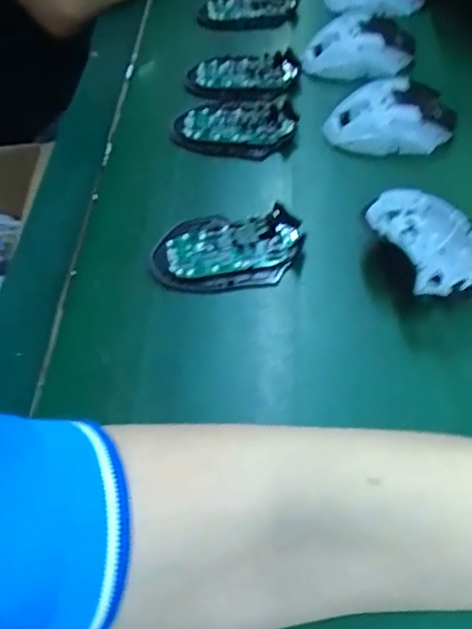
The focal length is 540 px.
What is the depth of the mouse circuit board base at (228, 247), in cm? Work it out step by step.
Edge pixels: (151, 266), (305, 235)
Real span ≈ 12.2 cm
Span in the image = sqrt((305 - 151)^2 + (266 - 235)^2) = 157 px
Depth = focal length * real span / span in the image = 540 * 12.2 / 157 = 42.0 cm
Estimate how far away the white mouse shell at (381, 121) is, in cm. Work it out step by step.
Edge pixels: (322, 126), (456, 122)
Real span ≈ 12.1 cm
Span in the image = sqrt((456 - 322)^2 + (126 - 122)^2) = 134 px
Depth = focal length * real span / span in the image = 540 * 12.1 / 134 = 48.8 cm
